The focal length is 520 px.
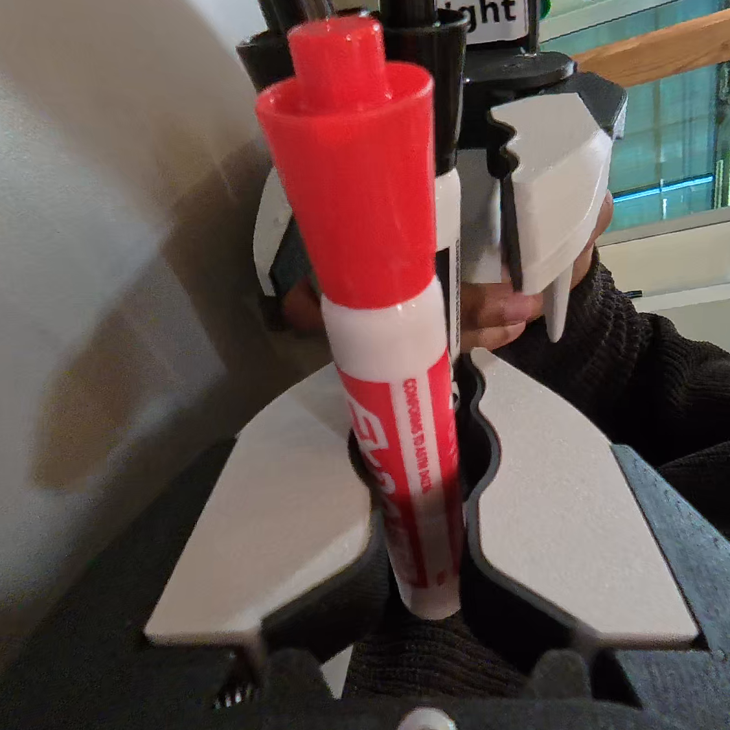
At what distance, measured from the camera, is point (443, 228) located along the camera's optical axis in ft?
0.31

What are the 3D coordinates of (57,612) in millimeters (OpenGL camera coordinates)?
(-38, -31, -70)

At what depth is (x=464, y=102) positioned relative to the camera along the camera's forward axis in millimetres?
171

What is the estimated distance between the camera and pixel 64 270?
11.1cm

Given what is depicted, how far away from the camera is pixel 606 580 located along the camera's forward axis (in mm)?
65

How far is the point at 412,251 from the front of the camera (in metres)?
0.06

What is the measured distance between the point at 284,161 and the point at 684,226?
4.38 metres

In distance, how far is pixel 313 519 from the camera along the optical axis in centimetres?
8.0

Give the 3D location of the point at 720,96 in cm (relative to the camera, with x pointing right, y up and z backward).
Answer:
(340.3, 256.5, -466.6)

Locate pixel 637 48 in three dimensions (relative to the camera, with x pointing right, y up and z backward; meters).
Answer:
(1.303, 1.501, -2.383)

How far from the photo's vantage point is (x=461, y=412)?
124mm

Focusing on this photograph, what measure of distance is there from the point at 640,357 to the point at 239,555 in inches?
13.49

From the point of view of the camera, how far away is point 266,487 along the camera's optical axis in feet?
0.28

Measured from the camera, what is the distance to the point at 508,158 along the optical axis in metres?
0.12

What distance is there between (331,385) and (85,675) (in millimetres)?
63
